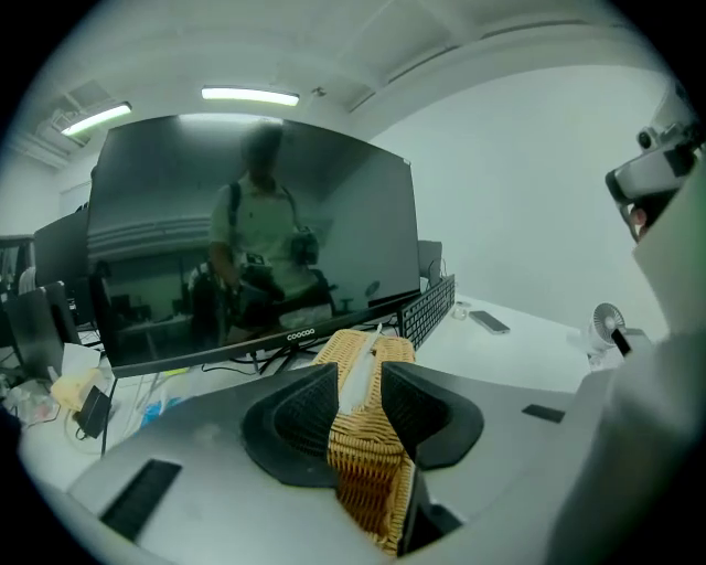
Roughly how far is pixel (241, 240) from the white tissue seen at (361, 374) in the actual scene? Answer: That's roughly 230 millimetres.
How much is the distance from pixel (333, 324) to pixel (372, 371)? Answer: Around 109 millimetres.
Guess how far pixel (374, 163) is from the lens. Answer: Its depth is about 301 millimetres.
